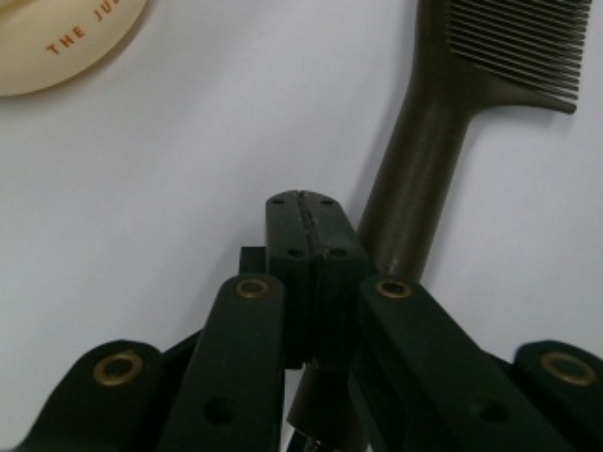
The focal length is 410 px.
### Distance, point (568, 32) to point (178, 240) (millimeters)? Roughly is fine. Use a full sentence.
The real-world distance between point (568, 32) and point (178, 240) is approximately 132 mm.

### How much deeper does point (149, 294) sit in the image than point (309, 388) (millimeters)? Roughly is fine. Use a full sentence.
How much farther point (149, 294) is than point (309, 388) from the camera: 28 mm.

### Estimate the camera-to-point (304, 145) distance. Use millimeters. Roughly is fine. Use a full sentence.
From the viewpoint of this photo, point (304, 145) is 126 mm away.

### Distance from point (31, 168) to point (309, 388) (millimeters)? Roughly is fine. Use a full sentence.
The 3D distance between point (309, 388) and point (31, 168) comes to 113 mm.

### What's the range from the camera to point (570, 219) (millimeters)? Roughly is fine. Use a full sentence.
In camera coordinates, point (570, 219) has a depth of 116 mm.

